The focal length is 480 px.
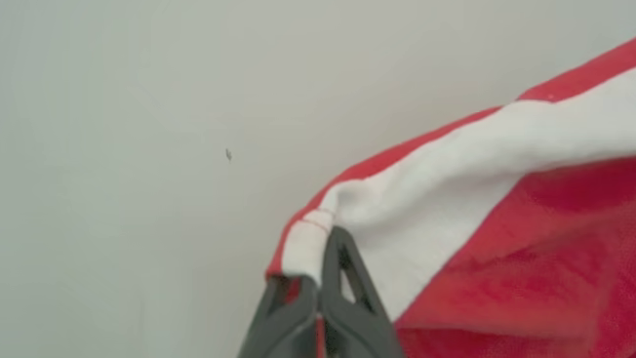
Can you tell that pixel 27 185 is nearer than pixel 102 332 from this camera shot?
Yes

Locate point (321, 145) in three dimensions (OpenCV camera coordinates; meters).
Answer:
(0.002, -0.022, 0.333)

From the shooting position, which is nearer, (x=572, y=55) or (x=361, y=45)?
(x=361, y=45)

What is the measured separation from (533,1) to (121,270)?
34.9cm

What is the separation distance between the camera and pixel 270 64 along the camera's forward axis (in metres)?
0.299

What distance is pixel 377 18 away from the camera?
31.5 centimetres

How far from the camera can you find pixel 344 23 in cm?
30.8

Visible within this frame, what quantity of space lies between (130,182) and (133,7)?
4.06 inches

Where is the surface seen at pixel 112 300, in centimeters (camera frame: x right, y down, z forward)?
(-13.6, 8.1, 31.4)

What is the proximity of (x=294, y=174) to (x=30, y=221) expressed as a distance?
0.164 m

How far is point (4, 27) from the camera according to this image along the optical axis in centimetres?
23.7

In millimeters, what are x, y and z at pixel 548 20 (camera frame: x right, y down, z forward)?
(177, -121, 370)

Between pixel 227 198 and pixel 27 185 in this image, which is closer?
pixel 27 185

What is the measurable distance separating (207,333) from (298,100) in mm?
181

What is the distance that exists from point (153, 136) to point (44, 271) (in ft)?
0.354

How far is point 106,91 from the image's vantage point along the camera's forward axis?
0.879 ft

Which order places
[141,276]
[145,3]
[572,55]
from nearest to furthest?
[145,3], [141,276], [572,55]

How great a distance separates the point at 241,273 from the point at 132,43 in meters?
0.171

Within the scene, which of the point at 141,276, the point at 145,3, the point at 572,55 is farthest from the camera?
the point at 572,55

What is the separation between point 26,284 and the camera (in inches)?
11.38

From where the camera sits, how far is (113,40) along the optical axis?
0.852 ft

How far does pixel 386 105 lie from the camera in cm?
34.1

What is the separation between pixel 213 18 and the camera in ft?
0.905
